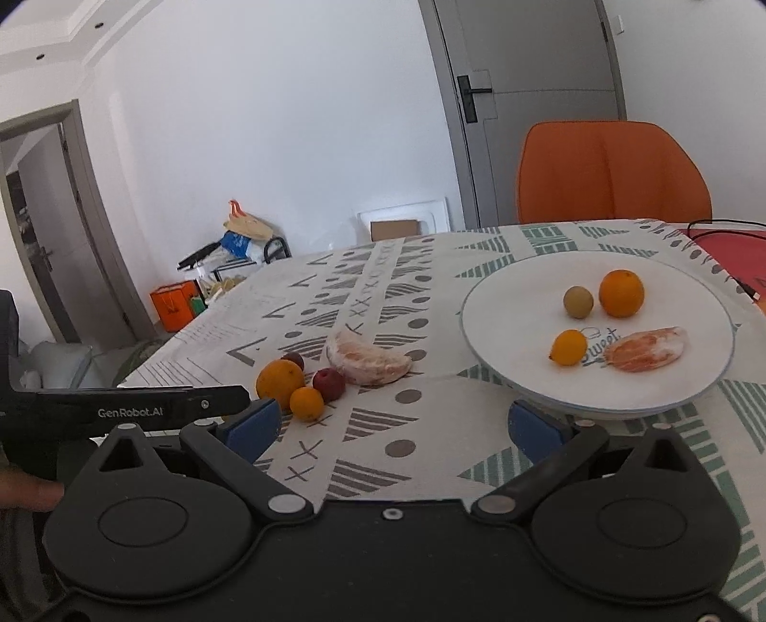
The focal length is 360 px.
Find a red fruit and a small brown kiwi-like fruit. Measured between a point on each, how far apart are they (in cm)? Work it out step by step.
Red fruit: at (328, 381), depth ≈ 25.6 cm
Small brown kiwi-like fruit: at (578, 301), depth ≈ 26.1 cm
Gap in the image plane ≈ 20.6 cm
Depth gap = 26.1 − 25.6 = 0.5 cm
Total distance = √(gap in the image plane² + depth gap²) = √(20.6² + 0.5²) = 20.6 cm
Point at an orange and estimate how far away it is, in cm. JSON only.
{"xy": [621, 292], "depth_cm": 24.2}
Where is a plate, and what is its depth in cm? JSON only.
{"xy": [512, 318], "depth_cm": 27.1}
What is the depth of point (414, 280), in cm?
40.6
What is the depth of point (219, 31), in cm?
135.1
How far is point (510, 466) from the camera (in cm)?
17.6
